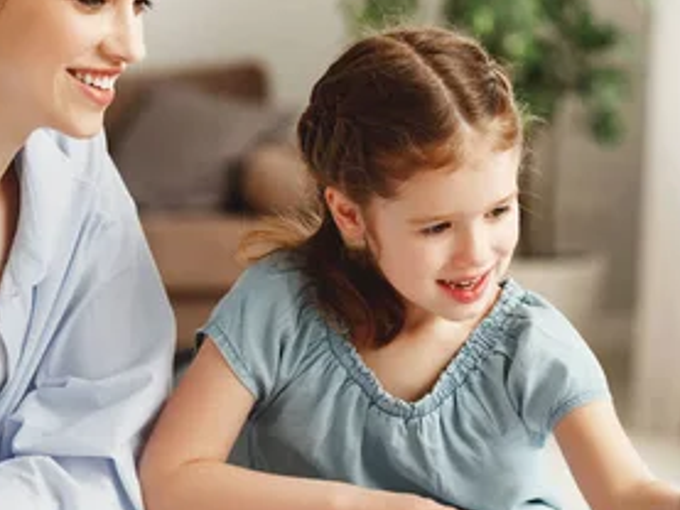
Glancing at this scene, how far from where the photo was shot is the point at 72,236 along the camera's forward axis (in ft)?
5.42

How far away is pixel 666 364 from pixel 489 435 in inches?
130

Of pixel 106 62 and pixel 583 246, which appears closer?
pixel 106 62

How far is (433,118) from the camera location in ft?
5.29

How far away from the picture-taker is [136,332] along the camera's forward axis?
64.7 inches

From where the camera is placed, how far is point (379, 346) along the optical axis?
1.68 meters

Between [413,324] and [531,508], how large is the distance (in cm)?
17

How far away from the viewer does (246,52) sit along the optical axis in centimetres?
593

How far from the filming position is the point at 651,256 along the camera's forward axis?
4.90 m

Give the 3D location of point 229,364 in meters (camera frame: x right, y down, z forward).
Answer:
(-0.09, 0.09, 1.64)

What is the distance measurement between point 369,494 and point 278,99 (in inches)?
176

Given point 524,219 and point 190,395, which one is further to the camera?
point 524,219

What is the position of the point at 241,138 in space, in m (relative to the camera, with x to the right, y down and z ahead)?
(-0.25, -0.29, 5.24)

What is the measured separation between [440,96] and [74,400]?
367mm

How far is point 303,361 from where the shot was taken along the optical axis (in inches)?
65.5

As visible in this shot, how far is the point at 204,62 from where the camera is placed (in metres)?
5.83

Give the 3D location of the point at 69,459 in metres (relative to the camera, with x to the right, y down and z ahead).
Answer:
(-0.20, 0.15, 1.56)

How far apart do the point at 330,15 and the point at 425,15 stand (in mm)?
307

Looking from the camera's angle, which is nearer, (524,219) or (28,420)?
(28,420)

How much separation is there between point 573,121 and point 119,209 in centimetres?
430

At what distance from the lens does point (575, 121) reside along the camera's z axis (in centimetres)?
585
